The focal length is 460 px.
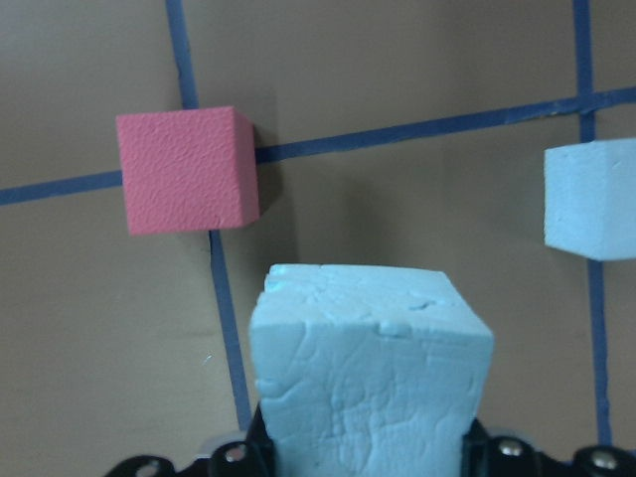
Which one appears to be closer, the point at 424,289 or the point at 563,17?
the point at 424,289

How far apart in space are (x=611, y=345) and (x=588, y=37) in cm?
19.8

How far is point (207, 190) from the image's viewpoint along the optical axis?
9.26 inches

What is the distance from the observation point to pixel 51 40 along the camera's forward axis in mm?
285

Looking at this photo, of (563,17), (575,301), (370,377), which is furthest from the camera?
(575,301)

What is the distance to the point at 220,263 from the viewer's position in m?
0.301

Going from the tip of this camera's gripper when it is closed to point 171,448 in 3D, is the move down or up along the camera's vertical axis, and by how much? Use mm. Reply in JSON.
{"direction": "down", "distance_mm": 86}

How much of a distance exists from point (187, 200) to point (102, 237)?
0.326 feet

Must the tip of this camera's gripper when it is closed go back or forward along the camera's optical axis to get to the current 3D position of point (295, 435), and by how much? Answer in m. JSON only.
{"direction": "back", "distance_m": 0.042}

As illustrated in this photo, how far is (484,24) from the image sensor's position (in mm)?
282

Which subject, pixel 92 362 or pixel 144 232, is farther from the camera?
pixel 92 362

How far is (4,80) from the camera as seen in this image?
28.8cm

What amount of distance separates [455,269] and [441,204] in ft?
0.144

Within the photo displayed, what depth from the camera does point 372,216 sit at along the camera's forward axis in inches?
11.68

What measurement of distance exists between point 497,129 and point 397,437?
0.750ft

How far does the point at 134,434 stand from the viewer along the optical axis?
1.035 ft

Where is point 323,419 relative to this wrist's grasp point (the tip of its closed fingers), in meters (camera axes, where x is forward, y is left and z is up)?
(-0.043, 0.012, 0.012)

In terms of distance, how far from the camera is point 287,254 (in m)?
0.300

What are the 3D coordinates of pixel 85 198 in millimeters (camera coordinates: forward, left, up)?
(297, 151, 27)

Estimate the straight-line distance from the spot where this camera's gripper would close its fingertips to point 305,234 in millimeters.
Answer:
153

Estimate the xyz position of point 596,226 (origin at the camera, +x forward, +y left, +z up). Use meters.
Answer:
(0.244, -0.147, 0.008)

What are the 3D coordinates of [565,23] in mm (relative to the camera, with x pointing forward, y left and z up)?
(281, -150, 133)

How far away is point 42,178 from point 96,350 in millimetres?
118

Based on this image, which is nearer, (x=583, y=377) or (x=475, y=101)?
(x=475, y=101)

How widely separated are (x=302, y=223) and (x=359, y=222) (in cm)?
3.7

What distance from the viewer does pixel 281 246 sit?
300mm

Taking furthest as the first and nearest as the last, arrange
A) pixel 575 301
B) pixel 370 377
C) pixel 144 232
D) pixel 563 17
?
pixel 575 301
pixel 563 17
pixel 144 232
pixel 370 377
